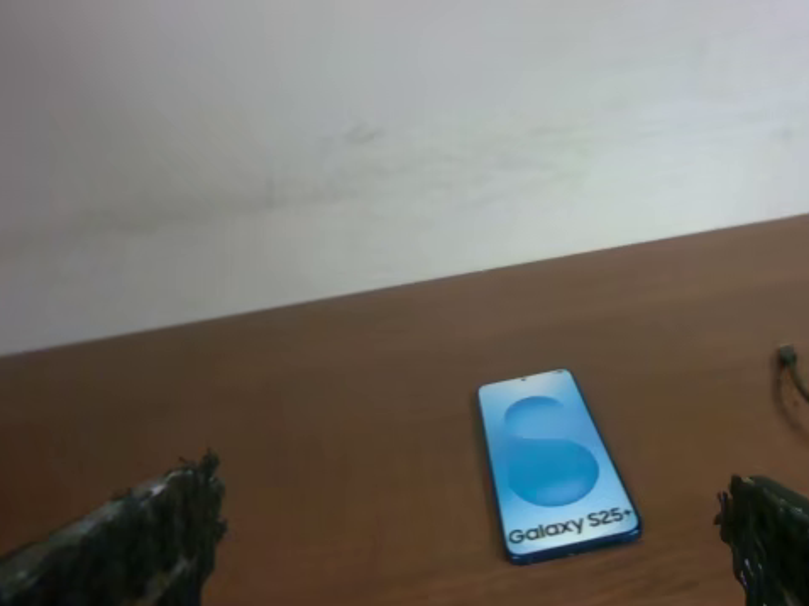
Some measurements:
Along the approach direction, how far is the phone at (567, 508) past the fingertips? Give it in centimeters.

16.2 centimeters

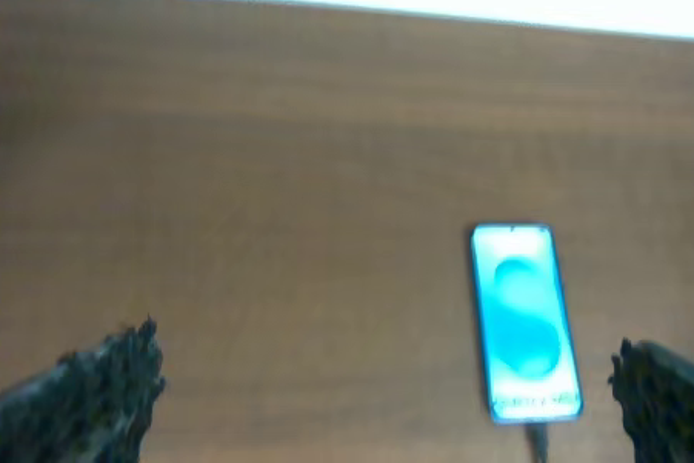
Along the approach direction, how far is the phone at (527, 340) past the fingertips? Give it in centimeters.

24.2 centimeters

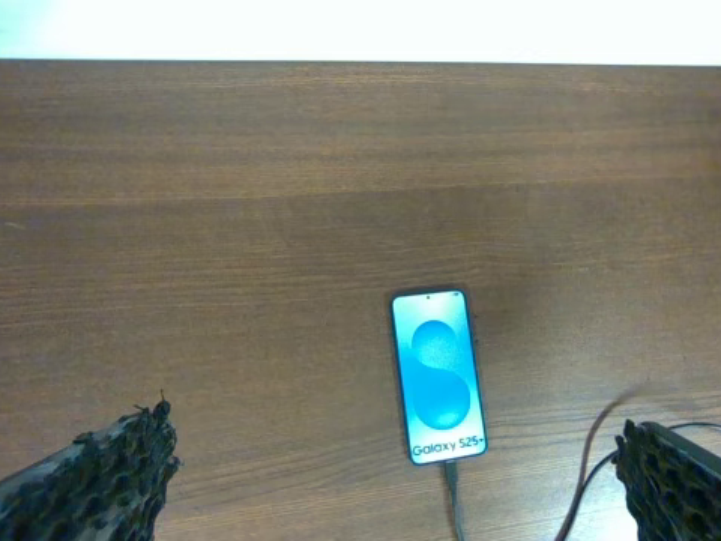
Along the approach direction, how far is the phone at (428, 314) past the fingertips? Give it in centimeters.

33.9 centimeters

